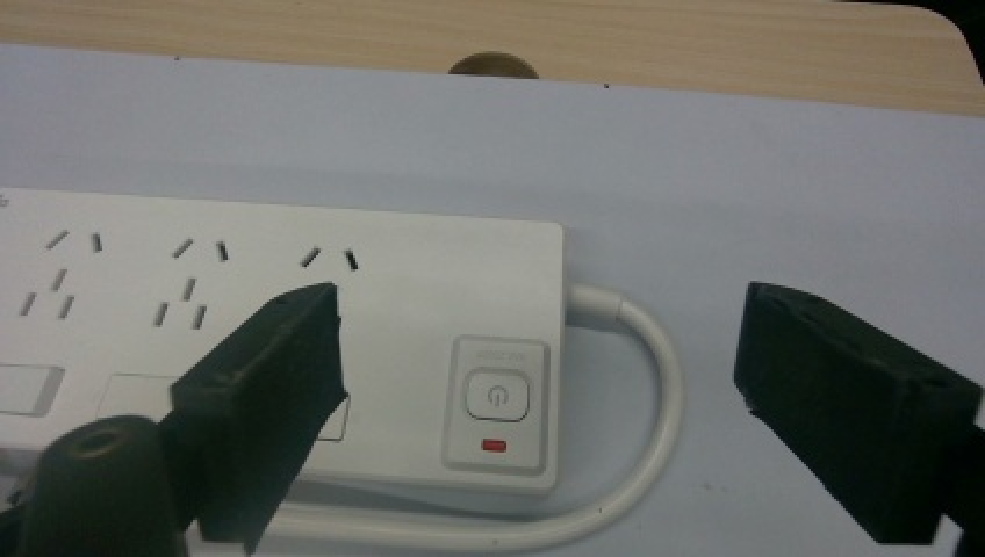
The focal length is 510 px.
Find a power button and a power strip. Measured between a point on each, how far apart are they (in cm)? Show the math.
Power button: at (498, 388), depth ≈ 14.7 cm
Power strip: at (138, 275), depth ≈ 16.5 cm
Gap in the image plane ≈ 12.3 cm
Depth gap = 16.5 - 14.7 = 1.8 cm
Straight-line distance = √(gap in the image plane² + depth gap²) = √(12.3² + 1.8²) = 12.4 cm
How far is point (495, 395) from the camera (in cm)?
14.6
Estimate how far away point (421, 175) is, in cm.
20.9
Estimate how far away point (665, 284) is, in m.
0.189
